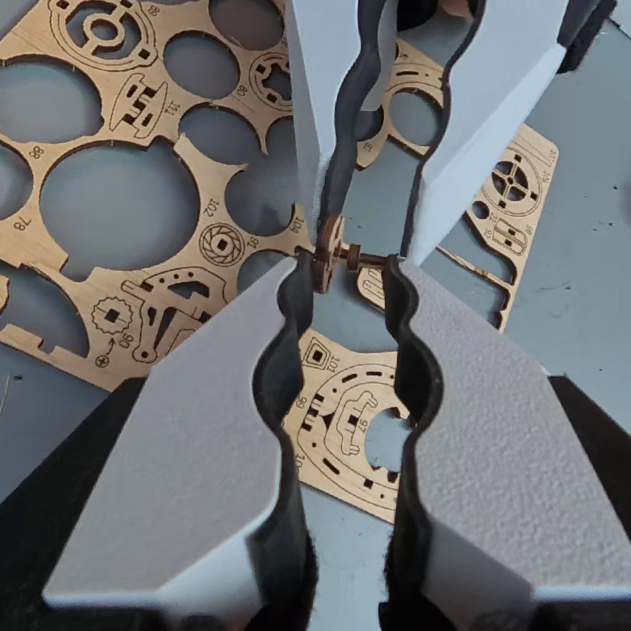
Estimate the true distance between the spot at (617, 75) and the spot at (297, 68). (Unit: cm) About 20.0 cm.
Judging by depth only, is the spot at (244, 9) nearer to the viewer than the spot at (617, 75)? Return a boolean. True
From this vantage point, how far off is the spot at (459, 94) in cm? About 13.3 cm.
Estimate, in the real 3D scene, the distance from the spot at (604, 167) to the spot at (418, 381). (Unit: cm) About 20.1 cm.
camera to the spot at (343, 603) distance pls
(Unit: cm) About 16.7 cm.
Let me check the distance from the spot at (244, 9) to the spot at (459, 94). (Unit: cm) About 11.0 cm.
